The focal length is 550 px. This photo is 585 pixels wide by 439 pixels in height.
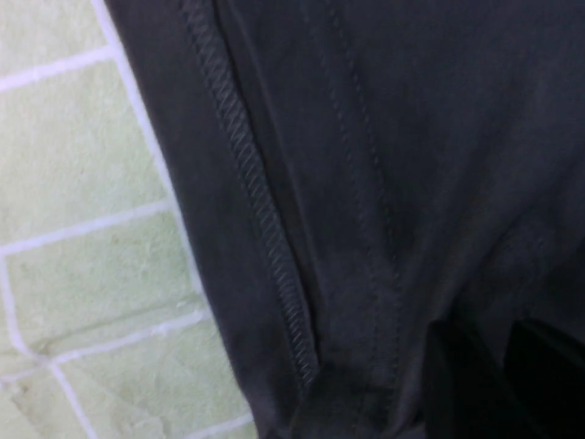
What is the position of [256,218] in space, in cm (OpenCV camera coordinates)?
(-0.9, 0.0, 14.2)

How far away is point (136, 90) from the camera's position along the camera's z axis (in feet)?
0.432

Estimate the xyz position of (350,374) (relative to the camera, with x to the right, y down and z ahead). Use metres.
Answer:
(0.016, 0.044, 0.157)

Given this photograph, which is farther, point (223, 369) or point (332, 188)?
point (223, 369)

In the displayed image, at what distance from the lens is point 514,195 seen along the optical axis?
142 millimetres

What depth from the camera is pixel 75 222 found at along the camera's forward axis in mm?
141

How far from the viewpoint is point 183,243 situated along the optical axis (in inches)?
5.72

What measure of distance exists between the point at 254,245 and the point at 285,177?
0.020 metres

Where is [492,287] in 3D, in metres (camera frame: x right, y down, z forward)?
(0.054, 0.018, 0.151)

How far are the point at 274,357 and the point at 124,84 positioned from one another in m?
0.083

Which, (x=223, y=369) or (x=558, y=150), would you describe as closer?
(x=558, y=150)

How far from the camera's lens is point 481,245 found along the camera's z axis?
0.479 ft

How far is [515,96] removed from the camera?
135 millimetres

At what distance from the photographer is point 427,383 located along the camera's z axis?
0.381ft

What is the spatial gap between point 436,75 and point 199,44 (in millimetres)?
56

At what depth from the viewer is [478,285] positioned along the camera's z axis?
151 mm

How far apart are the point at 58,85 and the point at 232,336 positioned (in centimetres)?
7.8

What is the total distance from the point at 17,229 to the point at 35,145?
0.023m

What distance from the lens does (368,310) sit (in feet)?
0.491

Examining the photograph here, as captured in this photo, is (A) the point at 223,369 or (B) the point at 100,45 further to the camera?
(A) the point at 223,369

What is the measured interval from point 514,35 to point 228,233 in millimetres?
83
